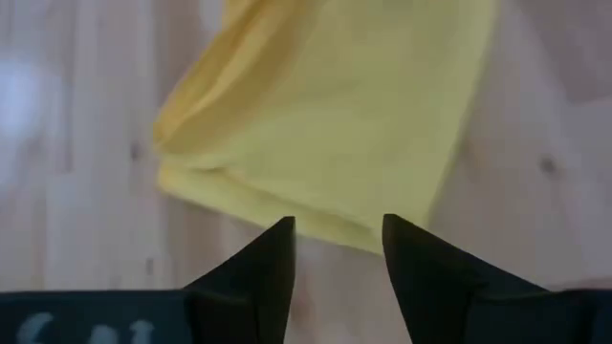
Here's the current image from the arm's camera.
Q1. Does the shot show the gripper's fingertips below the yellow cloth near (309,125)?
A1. Yes.

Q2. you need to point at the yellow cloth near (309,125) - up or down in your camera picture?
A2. Up.

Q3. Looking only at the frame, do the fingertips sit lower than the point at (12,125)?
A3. Yes.

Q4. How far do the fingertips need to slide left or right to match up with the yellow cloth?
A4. Left 1.0 centimetres.

